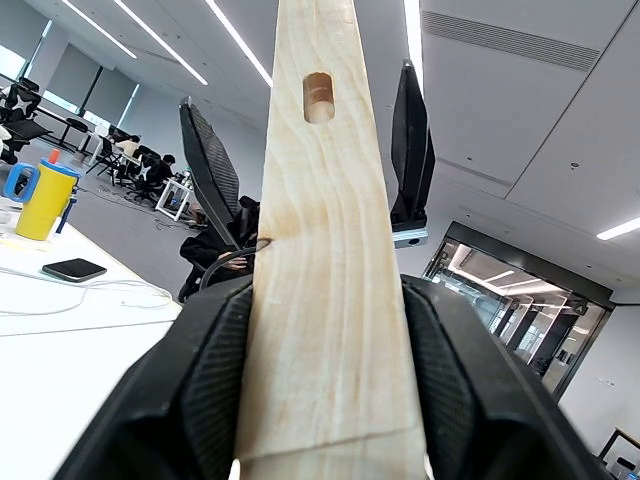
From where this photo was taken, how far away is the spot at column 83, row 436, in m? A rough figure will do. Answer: 0.05
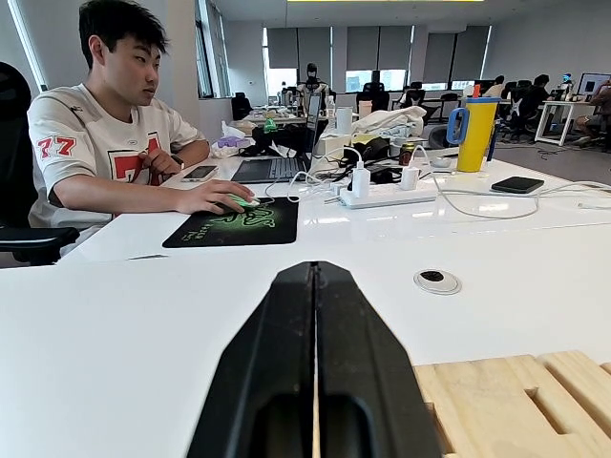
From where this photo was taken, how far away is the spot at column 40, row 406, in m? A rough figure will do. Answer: 0.24
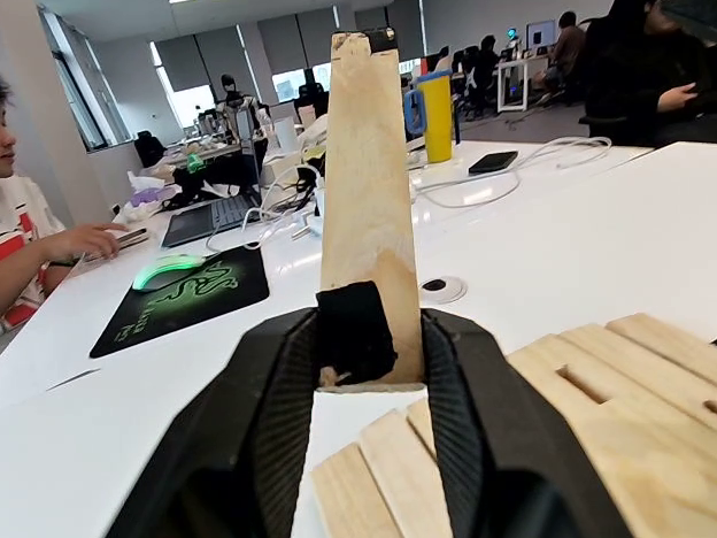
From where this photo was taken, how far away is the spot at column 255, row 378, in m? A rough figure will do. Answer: 0.06
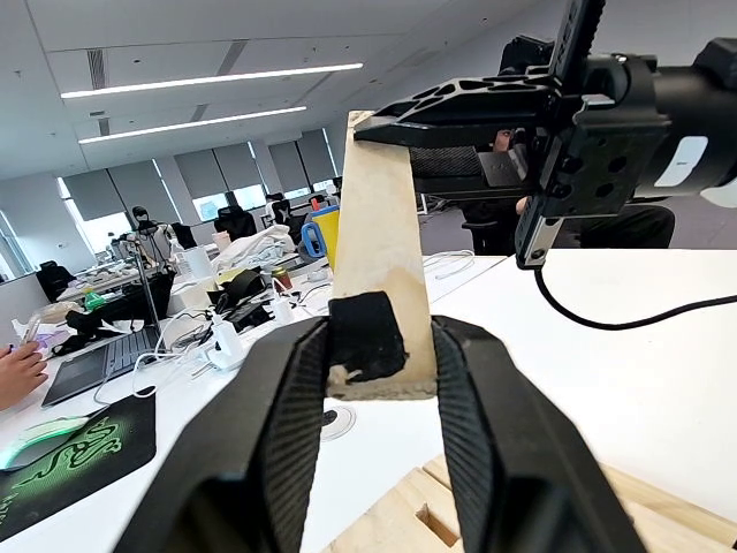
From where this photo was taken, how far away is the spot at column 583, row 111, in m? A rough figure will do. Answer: 0.12
